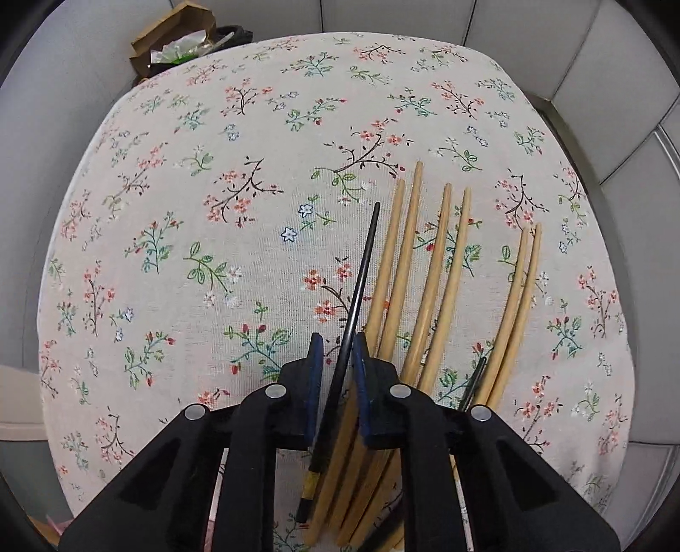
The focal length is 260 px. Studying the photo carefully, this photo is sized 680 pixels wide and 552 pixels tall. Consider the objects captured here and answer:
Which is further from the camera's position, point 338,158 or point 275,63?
point 275,63

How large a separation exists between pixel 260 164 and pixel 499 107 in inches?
9.22

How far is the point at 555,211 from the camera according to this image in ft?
0.503

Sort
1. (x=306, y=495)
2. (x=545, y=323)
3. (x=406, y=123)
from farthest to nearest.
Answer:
1. (x=406, y=123)
2. (x=545, y=323)
3. (x=306, y=495)

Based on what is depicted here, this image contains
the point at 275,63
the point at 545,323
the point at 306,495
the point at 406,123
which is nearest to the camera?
the point at 306,495

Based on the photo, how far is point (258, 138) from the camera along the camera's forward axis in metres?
0.174

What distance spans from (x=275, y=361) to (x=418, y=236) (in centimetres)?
10.8

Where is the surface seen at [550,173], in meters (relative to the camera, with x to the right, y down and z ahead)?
(0.188, -0.094, 0.163)

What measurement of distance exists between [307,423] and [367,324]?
73 mm

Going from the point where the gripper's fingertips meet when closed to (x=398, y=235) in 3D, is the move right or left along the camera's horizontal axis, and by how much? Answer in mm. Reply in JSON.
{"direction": "right", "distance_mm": 34}

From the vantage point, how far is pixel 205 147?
17.4 centimetres

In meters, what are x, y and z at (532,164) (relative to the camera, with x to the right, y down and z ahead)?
(0.166, -0.098, 0.165)

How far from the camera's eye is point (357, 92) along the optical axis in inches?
7.31

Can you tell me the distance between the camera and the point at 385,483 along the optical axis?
108mm

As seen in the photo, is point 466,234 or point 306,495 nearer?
point 306,495

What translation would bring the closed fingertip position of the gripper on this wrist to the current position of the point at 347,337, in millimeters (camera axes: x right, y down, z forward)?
(4, -4, 4)

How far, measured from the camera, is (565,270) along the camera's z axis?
0.141 meters

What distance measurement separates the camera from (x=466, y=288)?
5.53 inches

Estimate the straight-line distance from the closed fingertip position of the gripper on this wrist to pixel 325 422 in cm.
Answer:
4.2

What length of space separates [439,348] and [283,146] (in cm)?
16.8

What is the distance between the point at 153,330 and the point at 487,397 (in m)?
0.208

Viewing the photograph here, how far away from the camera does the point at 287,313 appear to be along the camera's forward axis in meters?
0.139

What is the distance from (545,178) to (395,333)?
189 mm

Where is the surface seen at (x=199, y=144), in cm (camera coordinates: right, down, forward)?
(-11.8, -11.2, 17.5)

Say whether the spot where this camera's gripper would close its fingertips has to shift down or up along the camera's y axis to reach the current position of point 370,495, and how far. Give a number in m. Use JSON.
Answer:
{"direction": "down", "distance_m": 0.084}

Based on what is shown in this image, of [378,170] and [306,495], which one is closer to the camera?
[306,495]

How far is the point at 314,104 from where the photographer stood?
7.16 inches
